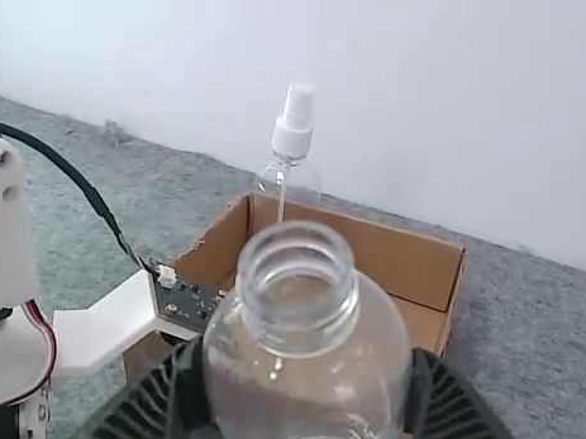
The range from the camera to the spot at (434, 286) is 366 mm.
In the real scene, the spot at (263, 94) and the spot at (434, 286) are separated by 229 mm, point to point.
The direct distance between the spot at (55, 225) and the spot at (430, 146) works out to 289 mm.
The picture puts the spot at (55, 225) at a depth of 410 mm.
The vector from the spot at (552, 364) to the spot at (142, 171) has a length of 351 mm.
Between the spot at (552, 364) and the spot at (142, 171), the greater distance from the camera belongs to the spot at (142, 171).
